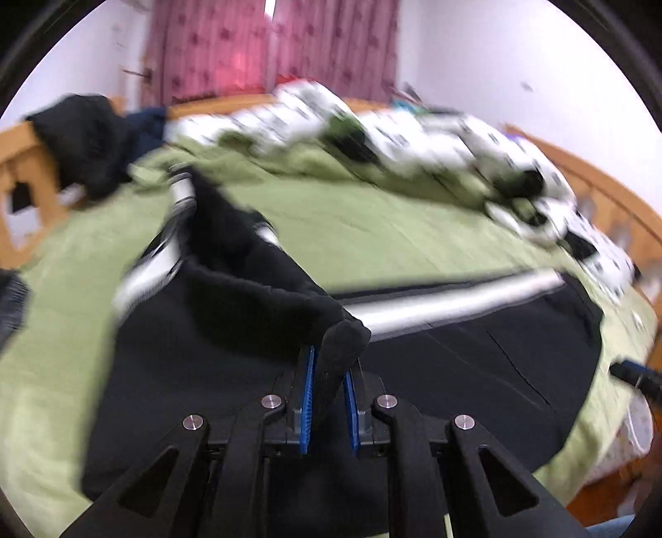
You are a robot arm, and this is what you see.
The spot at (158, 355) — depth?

roughly 170 mm

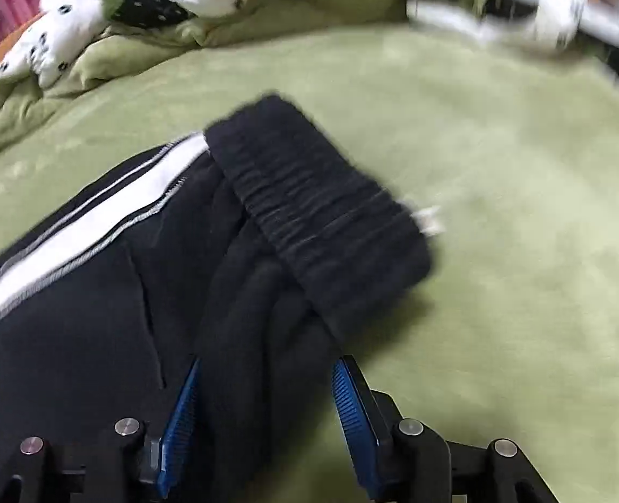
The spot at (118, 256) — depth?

roughly 164 mm

